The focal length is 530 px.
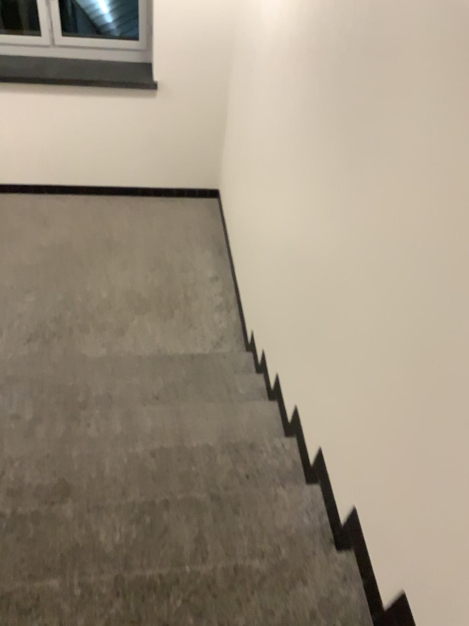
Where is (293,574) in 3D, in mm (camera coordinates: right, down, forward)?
(181, 813, 1596)

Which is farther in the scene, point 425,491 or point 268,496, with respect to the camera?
point 268,496

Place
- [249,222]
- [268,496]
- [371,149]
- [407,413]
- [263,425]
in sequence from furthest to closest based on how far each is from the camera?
[249,222] → [263,425] → [268,496] → [371,149] → [407,413]

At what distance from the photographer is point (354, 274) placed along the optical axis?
165 cm

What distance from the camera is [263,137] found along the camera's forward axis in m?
2.88

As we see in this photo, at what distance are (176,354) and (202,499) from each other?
1.32m

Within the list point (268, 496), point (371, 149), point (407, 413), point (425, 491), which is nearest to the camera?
point (425, 491)

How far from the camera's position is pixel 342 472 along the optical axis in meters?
1.77

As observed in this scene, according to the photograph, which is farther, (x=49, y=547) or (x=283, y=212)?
(x=283, y=212)

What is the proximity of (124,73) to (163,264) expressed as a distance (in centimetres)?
147

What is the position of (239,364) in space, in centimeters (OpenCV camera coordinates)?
(3, 34, 309)

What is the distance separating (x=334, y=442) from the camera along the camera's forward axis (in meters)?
1.86

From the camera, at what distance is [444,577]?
3.79 ft

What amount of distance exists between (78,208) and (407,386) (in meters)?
3.64

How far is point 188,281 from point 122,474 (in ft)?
6.54

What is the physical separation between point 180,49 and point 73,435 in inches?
112

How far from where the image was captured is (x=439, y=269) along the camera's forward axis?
115 centimetres

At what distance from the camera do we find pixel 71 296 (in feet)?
11.9

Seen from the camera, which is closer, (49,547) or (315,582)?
(315,582)

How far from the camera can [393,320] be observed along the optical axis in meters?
1.39

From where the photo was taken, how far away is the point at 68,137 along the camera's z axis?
4152 mm

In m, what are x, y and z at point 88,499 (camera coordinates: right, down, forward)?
(-0.53, 0.70, 1.90)

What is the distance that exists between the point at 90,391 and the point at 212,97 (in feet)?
8.35
